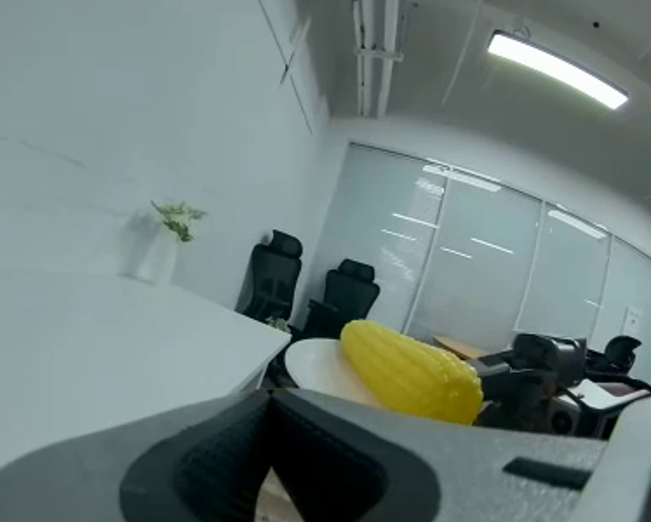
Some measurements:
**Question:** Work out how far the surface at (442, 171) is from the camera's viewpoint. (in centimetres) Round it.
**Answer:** 284 cm.

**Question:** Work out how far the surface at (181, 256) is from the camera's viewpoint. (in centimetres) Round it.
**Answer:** 110 cm.

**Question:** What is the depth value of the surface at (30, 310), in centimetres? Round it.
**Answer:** 30 cm.

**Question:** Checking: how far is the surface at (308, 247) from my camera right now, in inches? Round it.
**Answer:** 115 in.

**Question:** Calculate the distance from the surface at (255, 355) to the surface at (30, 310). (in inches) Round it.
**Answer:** 20 in.

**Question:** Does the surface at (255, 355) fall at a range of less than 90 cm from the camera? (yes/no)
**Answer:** Yes.

